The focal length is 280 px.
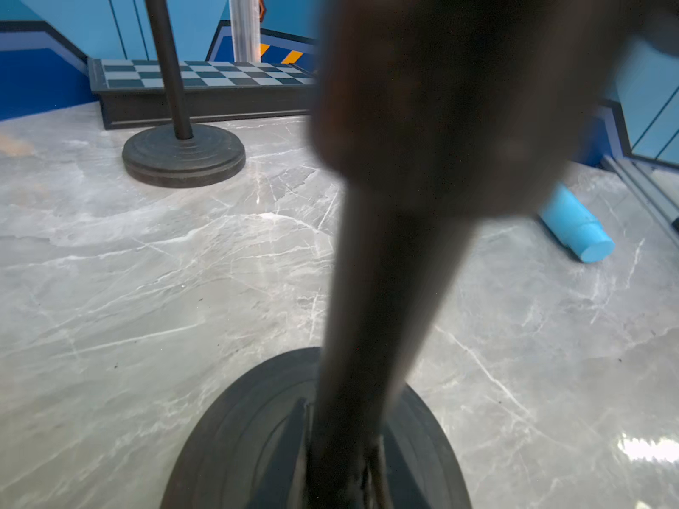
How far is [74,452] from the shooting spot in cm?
11.5

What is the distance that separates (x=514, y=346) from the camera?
18.1 cm

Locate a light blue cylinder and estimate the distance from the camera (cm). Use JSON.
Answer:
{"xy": [574, 225], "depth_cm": 25.4}

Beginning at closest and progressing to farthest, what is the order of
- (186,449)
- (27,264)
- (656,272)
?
(186,449) < (27,264) < (656,272)

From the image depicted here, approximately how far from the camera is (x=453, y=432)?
14.0 cm

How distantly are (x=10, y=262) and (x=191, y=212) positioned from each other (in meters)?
0.108

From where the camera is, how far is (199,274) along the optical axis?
0.190m

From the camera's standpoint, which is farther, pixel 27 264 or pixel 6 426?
pixel 27 264

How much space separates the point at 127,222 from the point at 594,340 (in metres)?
0.343

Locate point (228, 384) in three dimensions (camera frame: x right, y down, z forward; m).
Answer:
(-0.055, 0.060, 0.141)

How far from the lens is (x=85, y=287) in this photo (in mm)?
170

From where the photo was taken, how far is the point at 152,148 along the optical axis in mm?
264

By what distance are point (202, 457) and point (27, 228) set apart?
0.684 feet

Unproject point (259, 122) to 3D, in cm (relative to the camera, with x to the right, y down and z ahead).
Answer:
(-11.5, -17.7, 40.4)

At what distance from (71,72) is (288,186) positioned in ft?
1.188

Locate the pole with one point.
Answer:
[371, 308]

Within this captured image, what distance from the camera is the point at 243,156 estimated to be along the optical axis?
296 mm

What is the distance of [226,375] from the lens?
0.144 m

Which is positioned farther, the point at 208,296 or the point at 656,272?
the point at 656,272
